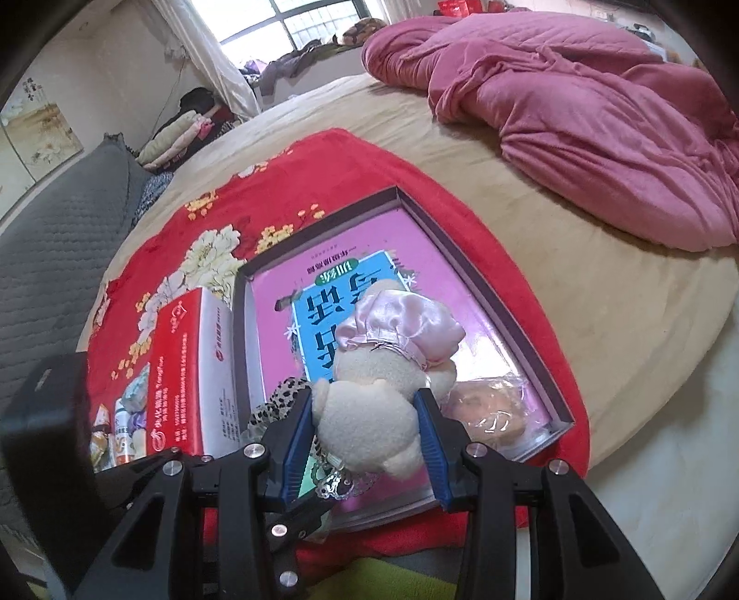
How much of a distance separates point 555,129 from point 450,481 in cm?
36.3

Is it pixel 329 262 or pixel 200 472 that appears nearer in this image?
pixel 200 472

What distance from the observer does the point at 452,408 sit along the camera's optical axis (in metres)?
0.156

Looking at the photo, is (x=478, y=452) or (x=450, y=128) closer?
(x=478, y=452)

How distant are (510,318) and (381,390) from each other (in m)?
0.121

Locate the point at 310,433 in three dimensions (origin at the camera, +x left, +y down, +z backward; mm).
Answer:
(22, 43, -103)

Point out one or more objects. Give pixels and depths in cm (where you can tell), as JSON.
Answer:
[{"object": "crumpled pink quilt", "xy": [601, 115]}, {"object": "pink satin bonnet", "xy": [409, 325], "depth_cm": 12.9}, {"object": "red flowered blanket", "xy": [194, 230], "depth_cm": 52.0}, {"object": "beige bed", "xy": [601, 322], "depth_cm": 18.4}, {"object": "shallow grey cardboard box", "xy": [517, 322]}]

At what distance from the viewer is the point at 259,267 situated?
33.1 centimetres

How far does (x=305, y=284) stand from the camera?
30.5 cm

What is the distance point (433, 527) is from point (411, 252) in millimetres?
245

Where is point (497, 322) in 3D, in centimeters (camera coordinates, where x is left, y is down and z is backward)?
(-10.1, 0.0, -20.3)

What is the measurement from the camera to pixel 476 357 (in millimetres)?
203

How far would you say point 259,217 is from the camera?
0.443 meters

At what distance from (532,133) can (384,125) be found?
1.313 ft

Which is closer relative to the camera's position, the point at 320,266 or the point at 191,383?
the point at 191,383

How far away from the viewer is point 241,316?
0.951 ft

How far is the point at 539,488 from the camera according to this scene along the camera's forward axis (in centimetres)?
6.1

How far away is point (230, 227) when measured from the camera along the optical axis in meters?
0.462
